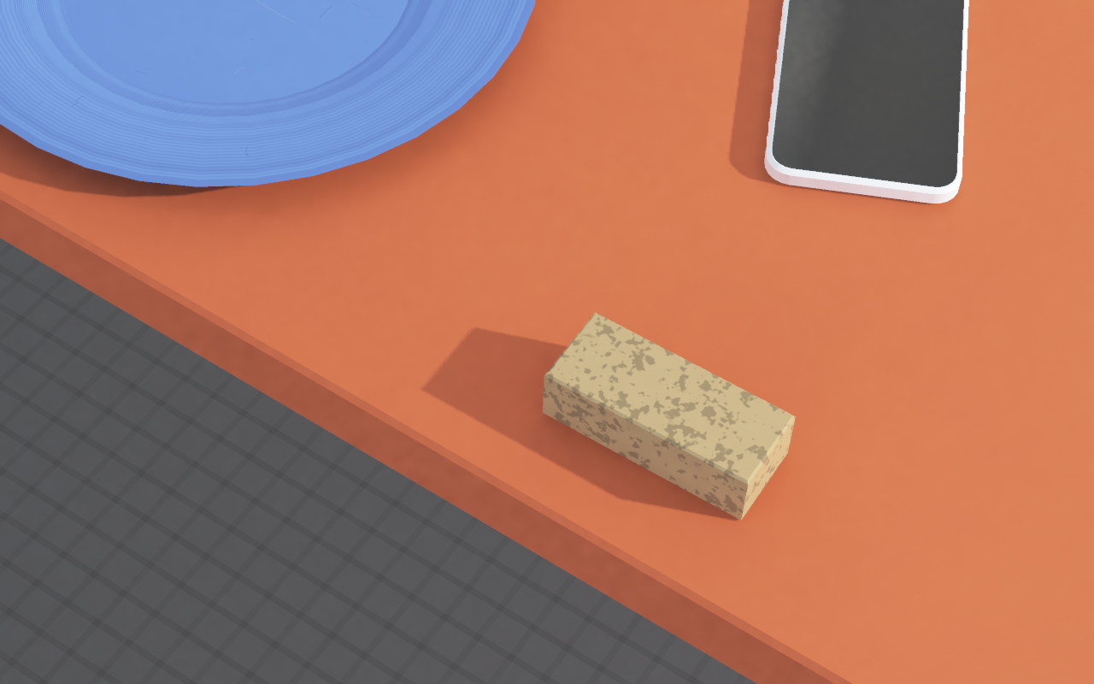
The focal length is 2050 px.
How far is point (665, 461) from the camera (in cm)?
64.6
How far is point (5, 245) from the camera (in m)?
1.885
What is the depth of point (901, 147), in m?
0.732
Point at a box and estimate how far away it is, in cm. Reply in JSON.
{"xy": [667, 415], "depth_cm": 64.3}
